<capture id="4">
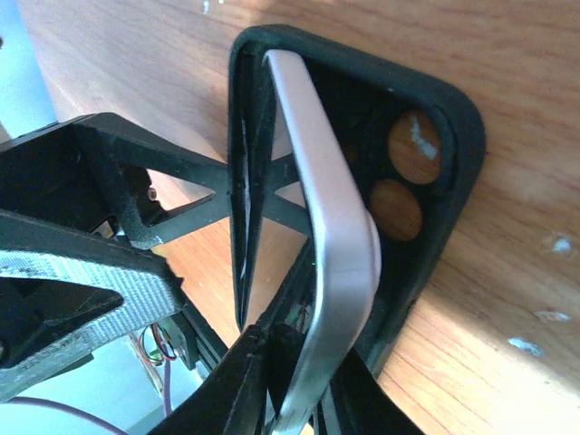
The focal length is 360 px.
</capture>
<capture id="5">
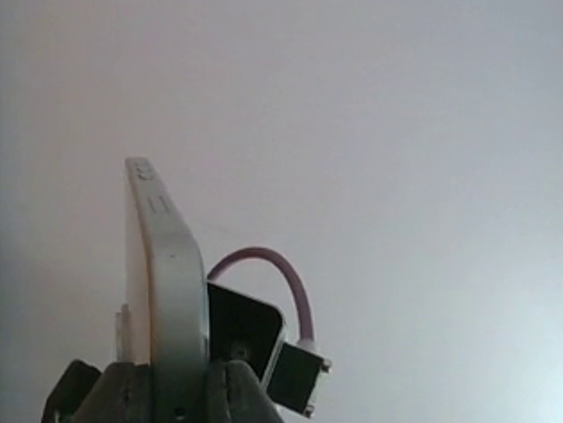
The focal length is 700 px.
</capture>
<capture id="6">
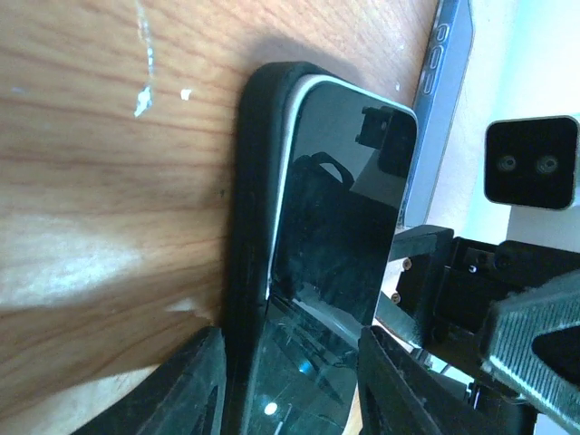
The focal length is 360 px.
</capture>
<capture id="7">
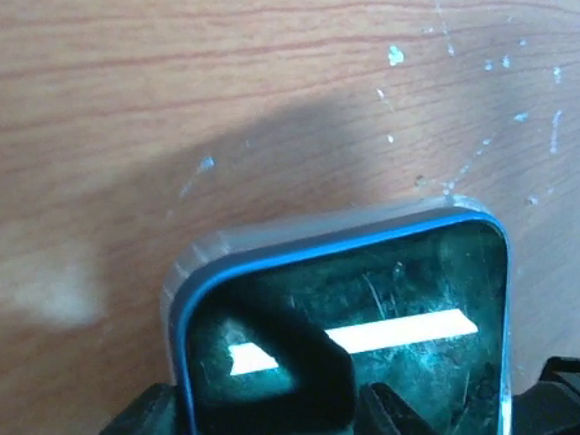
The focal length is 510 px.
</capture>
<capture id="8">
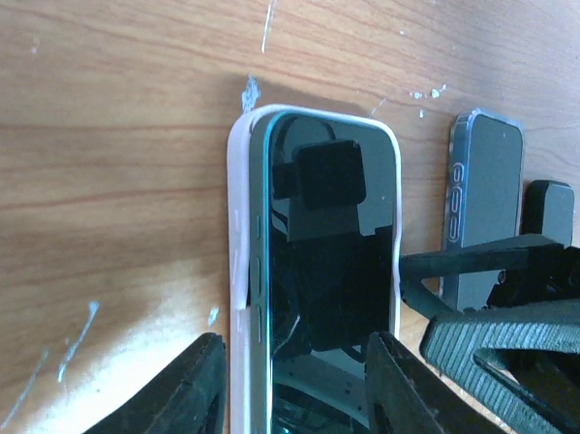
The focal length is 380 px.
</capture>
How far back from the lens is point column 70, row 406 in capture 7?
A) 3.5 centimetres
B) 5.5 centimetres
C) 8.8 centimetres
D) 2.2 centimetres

C)

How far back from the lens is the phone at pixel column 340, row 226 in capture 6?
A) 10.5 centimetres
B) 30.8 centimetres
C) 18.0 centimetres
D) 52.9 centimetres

A)

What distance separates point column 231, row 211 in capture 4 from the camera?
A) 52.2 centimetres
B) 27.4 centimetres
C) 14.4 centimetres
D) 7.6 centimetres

C)

